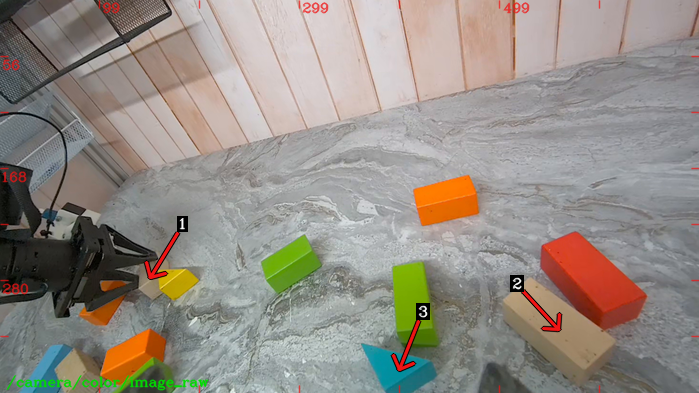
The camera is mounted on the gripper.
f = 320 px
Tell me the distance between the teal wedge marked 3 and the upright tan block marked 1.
14.2 inches.
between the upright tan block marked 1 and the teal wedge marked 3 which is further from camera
The upright tan block.
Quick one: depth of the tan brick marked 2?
8.5 inches.
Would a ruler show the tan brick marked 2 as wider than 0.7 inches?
Yes.
